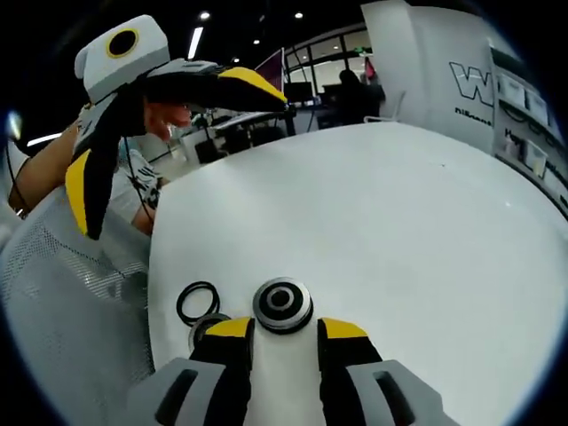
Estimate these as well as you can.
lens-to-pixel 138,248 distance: 8.7 inches
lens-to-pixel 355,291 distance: 5.5 inches
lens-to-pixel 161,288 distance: 6.6 inches
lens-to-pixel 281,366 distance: 4.0 inches
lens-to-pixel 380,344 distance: 3.9 inches
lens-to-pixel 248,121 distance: 22.1 inches
